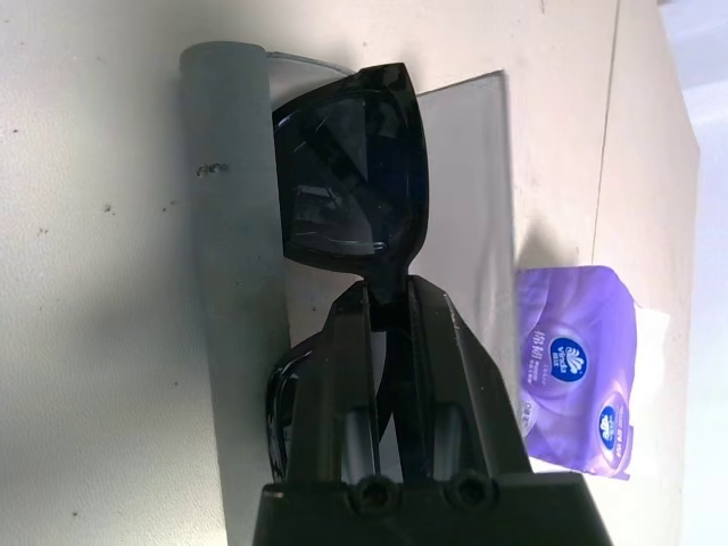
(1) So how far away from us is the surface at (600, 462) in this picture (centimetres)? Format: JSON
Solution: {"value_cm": 24}
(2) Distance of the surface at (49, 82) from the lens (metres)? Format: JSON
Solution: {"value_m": 0.12}
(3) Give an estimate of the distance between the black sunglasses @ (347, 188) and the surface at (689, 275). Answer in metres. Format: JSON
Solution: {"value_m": 0.94}
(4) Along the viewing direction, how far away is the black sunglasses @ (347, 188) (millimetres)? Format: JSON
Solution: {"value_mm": 129}
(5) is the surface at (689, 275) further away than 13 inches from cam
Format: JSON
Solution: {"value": true}
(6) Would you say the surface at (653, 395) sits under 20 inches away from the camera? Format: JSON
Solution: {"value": true}
